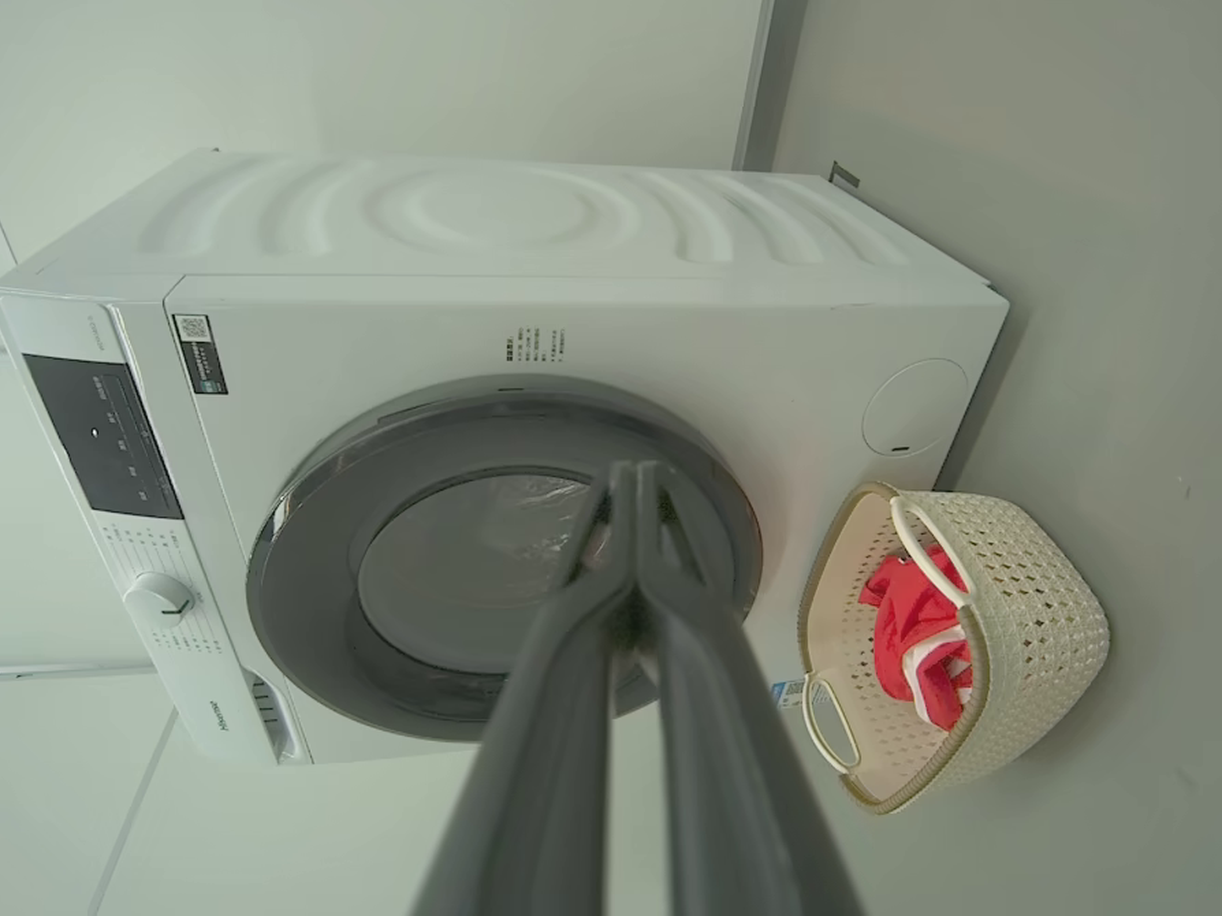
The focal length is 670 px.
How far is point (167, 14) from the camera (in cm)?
75.7
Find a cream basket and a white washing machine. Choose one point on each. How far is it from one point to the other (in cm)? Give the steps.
Cream basket: pixel (1034, 624), depth ≈ 44.8 cm
White washing machine: pixel (347, 350), depth ≈ 45.5 cm
Gap in the image plane ≈ 50.3 cm
Depth gap = 45.5 - 44.8 = 0.7 cm
Total distance = sqrt(gap in the image plane^2 + depth gap^2) = sqrt(50.3^2 + 0.7^2) = 50.3 cm
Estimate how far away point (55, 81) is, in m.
0.77
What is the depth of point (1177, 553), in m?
0.43
